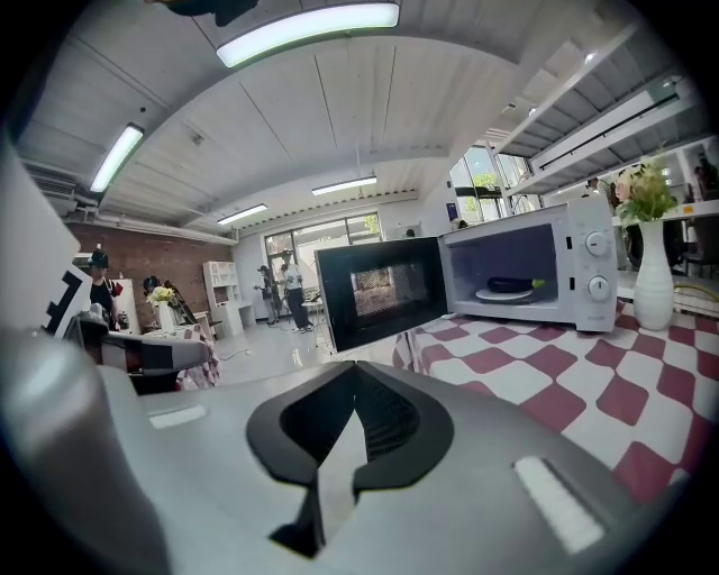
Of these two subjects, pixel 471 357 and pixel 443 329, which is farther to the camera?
pixel 443 329

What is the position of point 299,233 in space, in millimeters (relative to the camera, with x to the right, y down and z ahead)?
(-1530, -1238, 4148)

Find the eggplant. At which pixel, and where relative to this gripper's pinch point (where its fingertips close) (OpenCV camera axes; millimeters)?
[511, 285], offset (414, -40, 254)

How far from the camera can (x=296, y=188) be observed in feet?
9.92

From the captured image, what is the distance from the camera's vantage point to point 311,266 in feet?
13.77

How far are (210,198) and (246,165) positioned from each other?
1.21 metres

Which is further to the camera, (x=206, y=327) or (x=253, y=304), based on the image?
(x=253, y=304)

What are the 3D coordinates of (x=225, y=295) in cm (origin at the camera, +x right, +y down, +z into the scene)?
(-354.8, 39.7, 381.9)

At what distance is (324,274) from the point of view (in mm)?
360

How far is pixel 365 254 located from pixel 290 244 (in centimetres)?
424.7

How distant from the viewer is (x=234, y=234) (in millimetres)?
3935

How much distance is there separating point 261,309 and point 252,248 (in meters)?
1.65

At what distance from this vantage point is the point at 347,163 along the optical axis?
2.48m

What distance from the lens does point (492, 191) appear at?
356.0cm

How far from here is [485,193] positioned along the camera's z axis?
3633 mm

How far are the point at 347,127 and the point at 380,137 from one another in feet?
1.85

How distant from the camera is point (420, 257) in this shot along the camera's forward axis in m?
0.45
